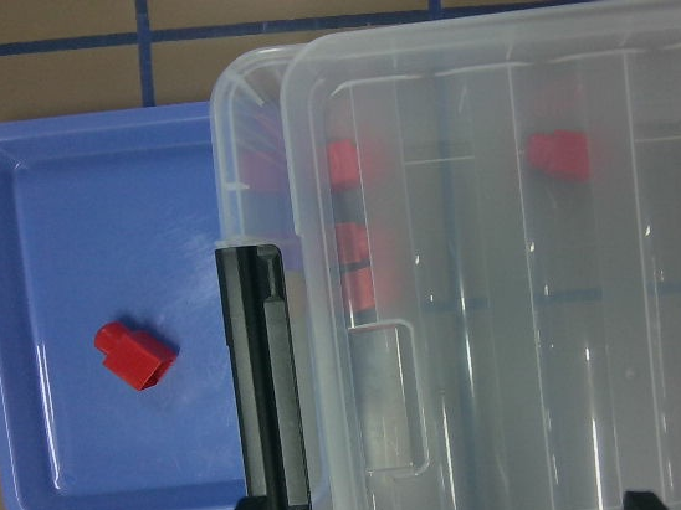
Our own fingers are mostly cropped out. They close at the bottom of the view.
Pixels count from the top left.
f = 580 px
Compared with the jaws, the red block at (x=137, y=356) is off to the left.
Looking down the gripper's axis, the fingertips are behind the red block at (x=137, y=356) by 28.8 centimetres.
